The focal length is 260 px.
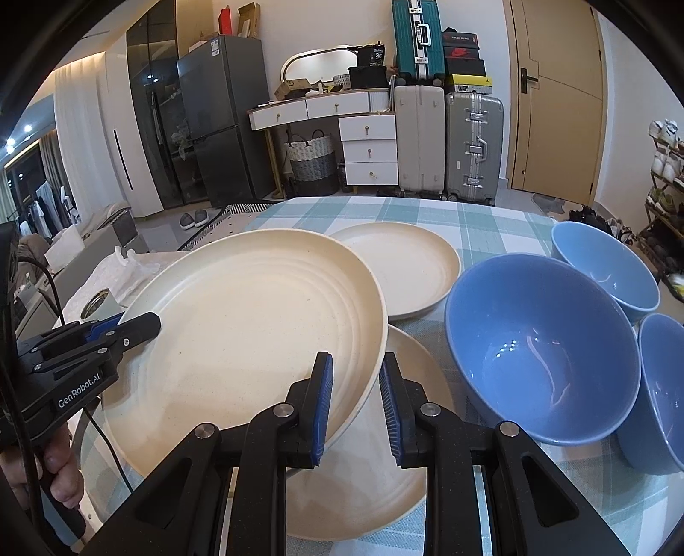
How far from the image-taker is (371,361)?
0.422ft

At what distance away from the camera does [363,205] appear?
585mm

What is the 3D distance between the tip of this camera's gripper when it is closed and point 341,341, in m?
0.03

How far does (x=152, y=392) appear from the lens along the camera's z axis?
0.415 ft

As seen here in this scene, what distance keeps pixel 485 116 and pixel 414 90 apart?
0.51 meters

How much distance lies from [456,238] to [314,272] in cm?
35.2

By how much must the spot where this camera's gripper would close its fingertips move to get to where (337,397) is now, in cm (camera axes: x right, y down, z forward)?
(-1.0, 1.5, -0.1)

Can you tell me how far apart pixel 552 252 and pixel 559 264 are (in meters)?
0.06

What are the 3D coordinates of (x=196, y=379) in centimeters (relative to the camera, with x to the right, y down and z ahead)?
(-10.1, 5.3, 14.0)

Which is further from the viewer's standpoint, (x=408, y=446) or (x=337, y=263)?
(x=337, y=263)

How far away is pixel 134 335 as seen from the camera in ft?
0.42

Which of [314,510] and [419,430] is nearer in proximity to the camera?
[419,430]

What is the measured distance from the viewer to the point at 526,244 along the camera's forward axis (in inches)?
16.68

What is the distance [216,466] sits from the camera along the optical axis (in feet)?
0.19

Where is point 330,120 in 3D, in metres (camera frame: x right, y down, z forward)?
(-0.204, -1.481, 1.848)

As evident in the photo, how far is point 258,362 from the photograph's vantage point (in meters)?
0.15

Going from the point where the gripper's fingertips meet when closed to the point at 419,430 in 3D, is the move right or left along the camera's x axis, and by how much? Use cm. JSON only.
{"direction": "right", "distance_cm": 1.9}

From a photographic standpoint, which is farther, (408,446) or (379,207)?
(379,207)

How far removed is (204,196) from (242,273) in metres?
2.79

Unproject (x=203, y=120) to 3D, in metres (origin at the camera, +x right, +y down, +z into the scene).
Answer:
(-1.316, -1.535, 1.624)

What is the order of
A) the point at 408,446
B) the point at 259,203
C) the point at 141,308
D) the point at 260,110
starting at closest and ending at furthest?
1. the point at 408,446
2. the point at 141,308
3. the point at 260,110
4. the point at 259,203

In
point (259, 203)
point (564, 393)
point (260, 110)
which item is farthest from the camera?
point (259, 203)

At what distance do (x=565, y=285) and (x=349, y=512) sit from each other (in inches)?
11.71

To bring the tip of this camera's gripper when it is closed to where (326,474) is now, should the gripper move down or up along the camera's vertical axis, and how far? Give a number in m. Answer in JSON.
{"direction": "down", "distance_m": 0.117}

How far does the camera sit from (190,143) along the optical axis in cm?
188.2

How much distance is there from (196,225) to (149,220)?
1.44 m

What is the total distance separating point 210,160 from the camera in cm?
190.7
